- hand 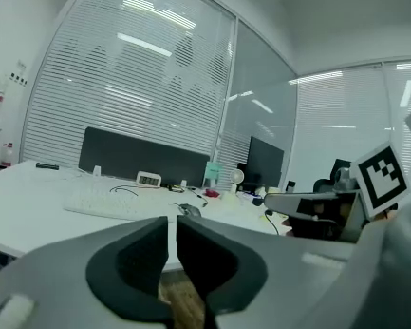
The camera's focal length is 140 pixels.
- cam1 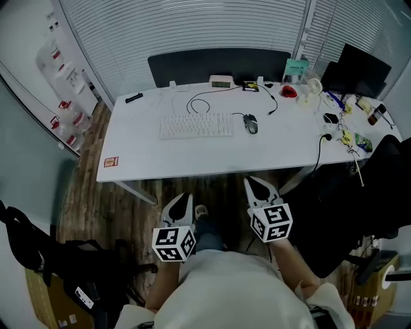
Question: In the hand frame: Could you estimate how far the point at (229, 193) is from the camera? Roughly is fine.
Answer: 93 cm from the camera.

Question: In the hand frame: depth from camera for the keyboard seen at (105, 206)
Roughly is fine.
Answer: It's about 39 cm away.

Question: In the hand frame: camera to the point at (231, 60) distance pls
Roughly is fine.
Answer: Somewhere near 105 cm.

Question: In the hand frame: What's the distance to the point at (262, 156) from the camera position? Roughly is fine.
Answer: Looks like 121 cm.

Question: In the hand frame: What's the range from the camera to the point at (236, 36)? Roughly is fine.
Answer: Close to 104 cm.

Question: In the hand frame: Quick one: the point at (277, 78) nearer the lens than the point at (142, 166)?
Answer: No

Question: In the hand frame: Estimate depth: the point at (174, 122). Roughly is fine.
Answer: Close to 88 cm.

